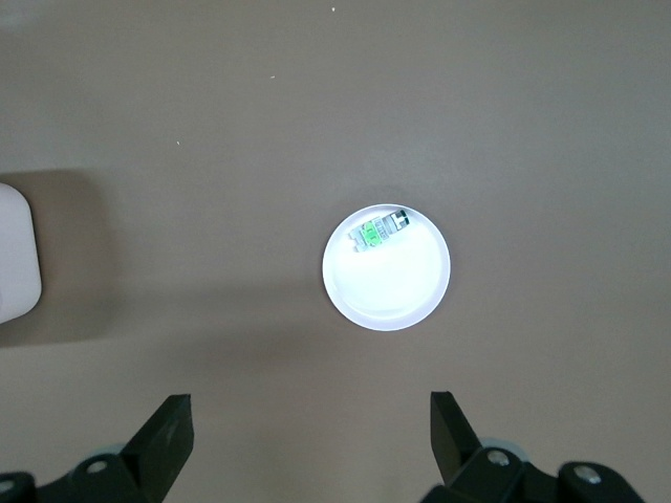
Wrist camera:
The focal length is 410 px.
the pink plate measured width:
185 mm
